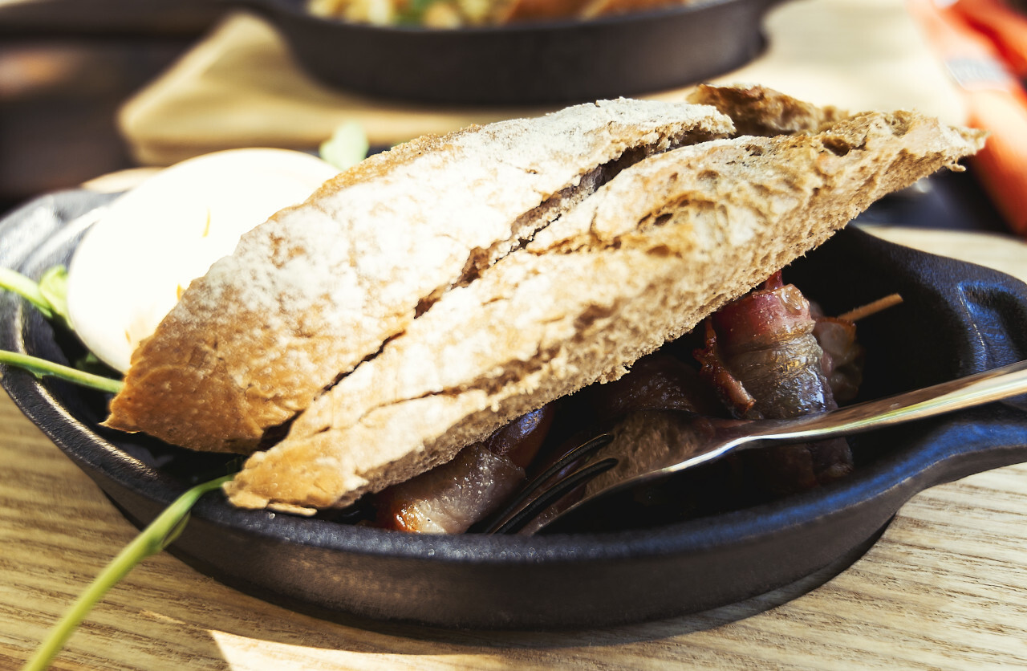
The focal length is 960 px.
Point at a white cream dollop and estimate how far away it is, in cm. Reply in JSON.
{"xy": [175, 239], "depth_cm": 20.7}
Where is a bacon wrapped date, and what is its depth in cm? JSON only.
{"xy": [777, 380], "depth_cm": 18.7}
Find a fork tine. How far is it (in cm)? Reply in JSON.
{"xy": [545, 482], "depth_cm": 17.7}
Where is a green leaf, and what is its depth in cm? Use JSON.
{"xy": [57, 292], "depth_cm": 22.1}
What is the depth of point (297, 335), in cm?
15.9
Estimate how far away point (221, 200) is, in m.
0.209
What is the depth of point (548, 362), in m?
0.158
